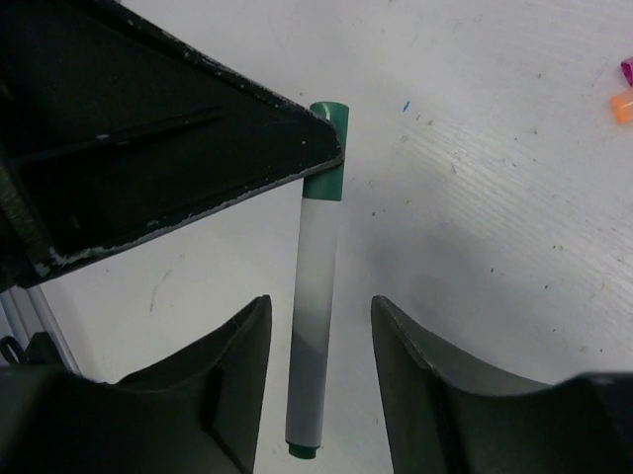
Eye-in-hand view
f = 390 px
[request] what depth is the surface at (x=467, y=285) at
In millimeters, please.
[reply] roughly 193 mm
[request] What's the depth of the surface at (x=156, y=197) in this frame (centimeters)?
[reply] roughly 9 cm
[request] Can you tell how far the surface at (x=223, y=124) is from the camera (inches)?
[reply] roughly 4 in
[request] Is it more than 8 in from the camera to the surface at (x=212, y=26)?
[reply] yes
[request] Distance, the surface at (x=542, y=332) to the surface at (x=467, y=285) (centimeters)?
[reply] roughly 4 cm
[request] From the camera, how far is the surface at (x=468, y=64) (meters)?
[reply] roughly 0.20 m
